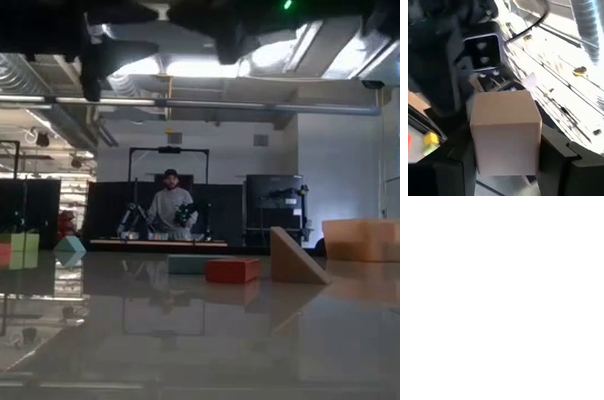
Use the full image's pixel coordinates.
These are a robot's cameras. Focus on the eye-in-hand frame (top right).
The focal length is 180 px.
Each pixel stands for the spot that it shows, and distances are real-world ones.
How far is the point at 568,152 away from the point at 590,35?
10.797ft

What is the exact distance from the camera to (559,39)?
3811mm

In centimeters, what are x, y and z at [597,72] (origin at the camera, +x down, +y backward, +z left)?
(-46.5, -340.1, -162.1)

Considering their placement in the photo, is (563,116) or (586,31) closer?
(586,31)

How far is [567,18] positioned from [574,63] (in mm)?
907

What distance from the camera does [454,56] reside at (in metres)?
0.147

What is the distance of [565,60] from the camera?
398.1cm

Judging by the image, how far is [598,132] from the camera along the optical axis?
3.975 metres

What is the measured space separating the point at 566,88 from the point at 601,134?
1.175 m

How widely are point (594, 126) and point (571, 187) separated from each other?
4.377 m

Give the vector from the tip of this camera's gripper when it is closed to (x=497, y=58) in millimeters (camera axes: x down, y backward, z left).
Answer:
(-65, -102, 5)

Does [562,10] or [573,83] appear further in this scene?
[573,83]

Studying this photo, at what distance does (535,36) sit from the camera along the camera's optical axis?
4.331 m

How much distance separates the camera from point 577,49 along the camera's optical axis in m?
3.594

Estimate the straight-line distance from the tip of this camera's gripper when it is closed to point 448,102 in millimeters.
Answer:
40

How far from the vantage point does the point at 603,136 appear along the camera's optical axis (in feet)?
12.904

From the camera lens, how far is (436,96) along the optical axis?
0.395 feet

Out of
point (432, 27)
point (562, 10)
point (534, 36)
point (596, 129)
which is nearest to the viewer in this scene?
point (432, 27)

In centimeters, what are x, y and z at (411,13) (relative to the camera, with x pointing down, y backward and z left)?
(-7.0, -13.6, 7.8)

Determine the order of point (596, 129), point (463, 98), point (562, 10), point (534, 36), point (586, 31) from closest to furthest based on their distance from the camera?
1. point (463, 98)
2. point (586, 31)
3. point (562, 10)
4. point (596, 129)
5. point (534, 36)

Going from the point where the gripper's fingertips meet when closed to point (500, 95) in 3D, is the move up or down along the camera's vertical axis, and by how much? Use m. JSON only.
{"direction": "up", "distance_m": 0.019}

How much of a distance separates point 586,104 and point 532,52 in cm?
175.0

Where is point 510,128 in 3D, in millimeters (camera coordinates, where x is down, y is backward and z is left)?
(13, -77, -1)

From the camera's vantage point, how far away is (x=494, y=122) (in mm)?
76

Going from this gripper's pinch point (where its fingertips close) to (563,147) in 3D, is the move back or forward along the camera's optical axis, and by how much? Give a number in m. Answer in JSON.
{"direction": "back", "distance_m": 0.037}

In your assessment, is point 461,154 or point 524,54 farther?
point 524,54

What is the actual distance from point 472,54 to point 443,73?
0.271ft
